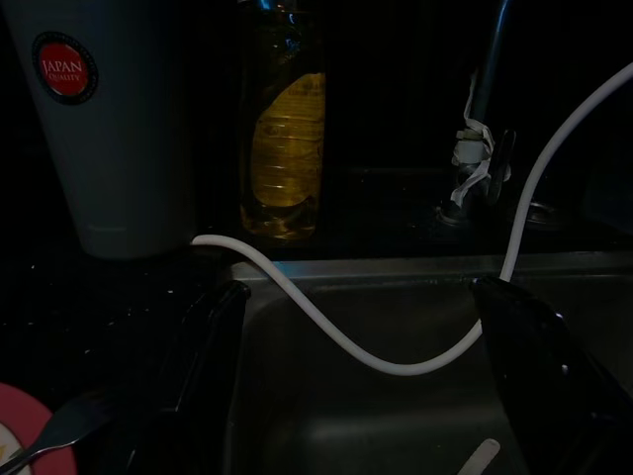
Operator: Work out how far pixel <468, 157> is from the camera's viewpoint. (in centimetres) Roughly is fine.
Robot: about 43 cm
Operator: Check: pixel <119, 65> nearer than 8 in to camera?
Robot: nope
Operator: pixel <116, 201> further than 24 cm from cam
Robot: yep
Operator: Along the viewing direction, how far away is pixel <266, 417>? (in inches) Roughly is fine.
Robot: about 15 in
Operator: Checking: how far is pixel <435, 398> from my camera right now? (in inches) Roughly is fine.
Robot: about 19 in
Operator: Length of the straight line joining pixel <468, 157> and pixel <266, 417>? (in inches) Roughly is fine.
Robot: about 13 in
